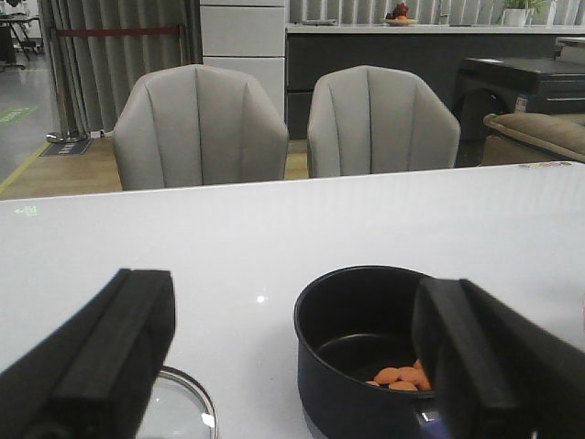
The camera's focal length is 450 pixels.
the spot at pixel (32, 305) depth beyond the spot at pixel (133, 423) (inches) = 18.0
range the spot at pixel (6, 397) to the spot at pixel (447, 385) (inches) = 3.0
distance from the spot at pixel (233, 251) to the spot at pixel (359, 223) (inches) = 8.9
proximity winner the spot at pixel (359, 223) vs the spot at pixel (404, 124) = spot at pixel (359, 223)
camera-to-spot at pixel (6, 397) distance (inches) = 2.7
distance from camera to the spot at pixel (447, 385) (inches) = 3.6
